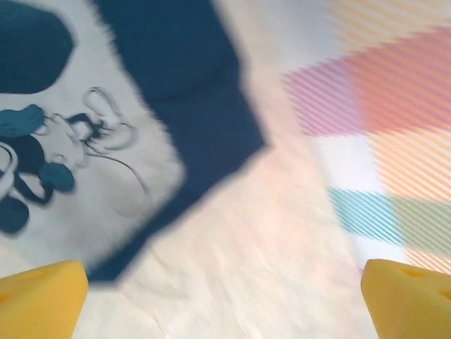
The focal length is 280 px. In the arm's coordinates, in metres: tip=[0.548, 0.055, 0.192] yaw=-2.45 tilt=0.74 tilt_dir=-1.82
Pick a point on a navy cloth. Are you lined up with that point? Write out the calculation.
Navy cloth: pixel (174, 49)
Spot straight below the gripper: (103, 207)
Gap right in the image ≈ 0.053 m
Gap up in the image ≈ 0.130 m
Image right, in the arm's axes = (cos(yaw), sin(yaw)) = (cos(-2.45), sin(-2.45)) = (-0.770, -0.638)
Image up, in the arm's axes = (-sin(yaw), cos(yaw)) = (0.638, -0.770)
Move = gap right × image right + gap up × image up = 0.053 × (-0.770, -0.638) + 0.130 × (0.638, -0.770) = (0.042, -0.134) m
Target = tip + move = (0.548, 0.055) + (0.042, -0.134) = (0.590, -0.079) m
Length of the move = √(0.042² + (-0.134)²) = 0.140 m
Lined up (within 0.02 m)? 0.140 ≥ 0.02, so no
